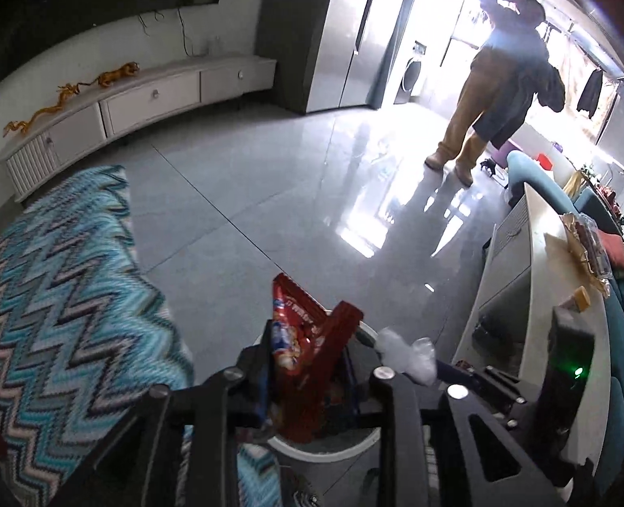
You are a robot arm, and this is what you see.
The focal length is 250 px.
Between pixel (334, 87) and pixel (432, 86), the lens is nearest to pixel (334, 87).
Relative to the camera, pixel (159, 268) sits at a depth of 668 mm.
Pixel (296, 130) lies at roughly 1366 mm from the camera.
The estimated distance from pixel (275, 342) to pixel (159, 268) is 736 mm.
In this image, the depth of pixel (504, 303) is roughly 521 mm.
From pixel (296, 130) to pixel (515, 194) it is 1345 mm.
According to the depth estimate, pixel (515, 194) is 1024 mm from the camera.
